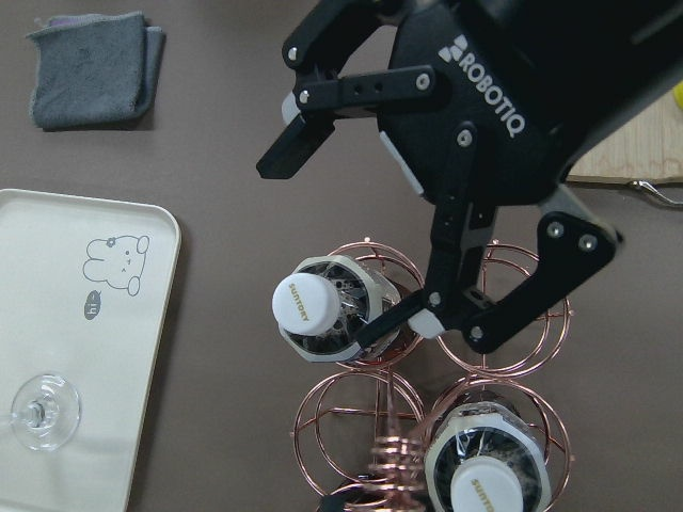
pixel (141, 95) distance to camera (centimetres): 51
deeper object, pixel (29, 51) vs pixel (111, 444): pixel (29, 51)
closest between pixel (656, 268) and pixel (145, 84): pixel (656, 268)
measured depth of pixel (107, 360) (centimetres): 47
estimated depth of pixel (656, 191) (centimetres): 44
